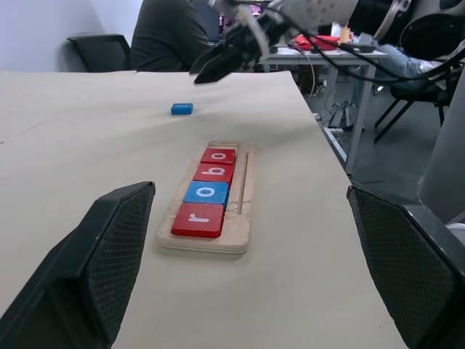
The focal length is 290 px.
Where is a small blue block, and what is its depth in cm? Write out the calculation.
Pixel: (200, 192)
Endpoints: (187, 190), (227, 194)
Size in the image = √((227 − 187)² + (194 − 190)²) = 40 px
Real size ≈ 3.0 cm
Distance = focal length × real size ÷ size in the image = 290 × 3.0 ÷ 40 = 21.8 cm
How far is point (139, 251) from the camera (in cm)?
8.6
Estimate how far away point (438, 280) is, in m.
0.061
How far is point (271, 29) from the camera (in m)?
0.342
